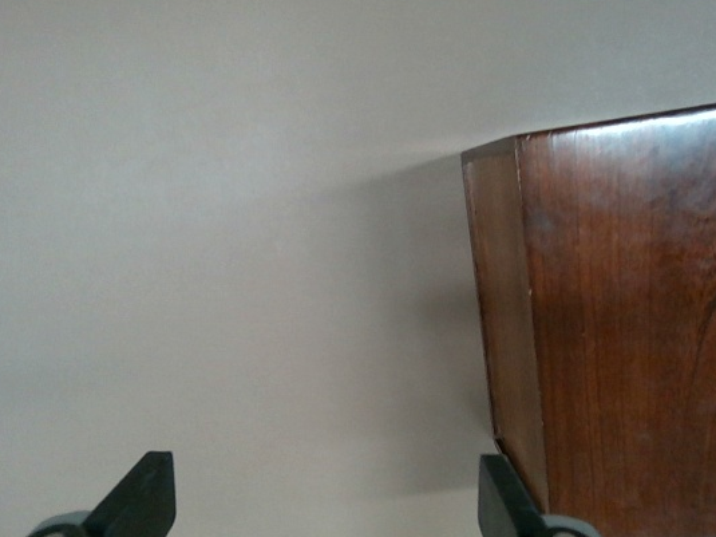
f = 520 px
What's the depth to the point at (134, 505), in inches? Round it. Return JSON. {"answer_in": 5}
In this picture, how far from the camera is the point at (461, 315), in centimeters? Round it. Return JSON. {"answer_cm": 60}
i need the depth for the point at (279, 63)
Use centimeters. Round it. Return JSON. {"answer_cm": 56}
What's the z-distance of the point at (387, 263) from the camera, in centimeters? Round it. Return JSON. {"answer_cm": 60}
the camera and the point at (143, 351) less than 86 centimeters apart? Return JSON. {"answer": true}
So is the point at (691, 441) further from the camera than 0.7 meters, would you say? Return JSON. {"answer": false}
